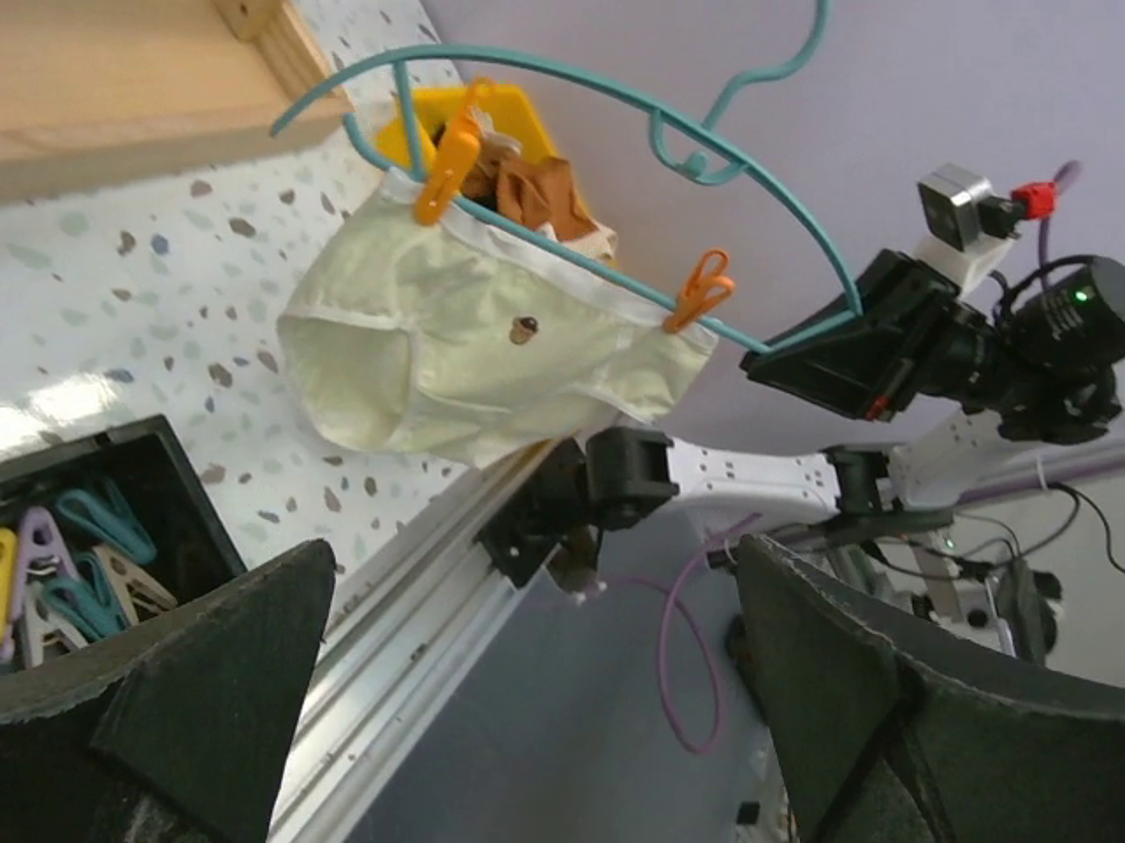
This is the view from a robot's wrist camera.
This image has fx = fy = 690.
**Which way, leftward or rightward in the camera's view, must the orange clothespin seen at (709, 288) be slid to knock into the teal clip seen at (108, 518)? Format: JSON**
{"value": "leftward"}

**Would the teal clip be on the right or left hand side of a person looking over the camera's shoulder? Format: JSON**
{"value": "left"}

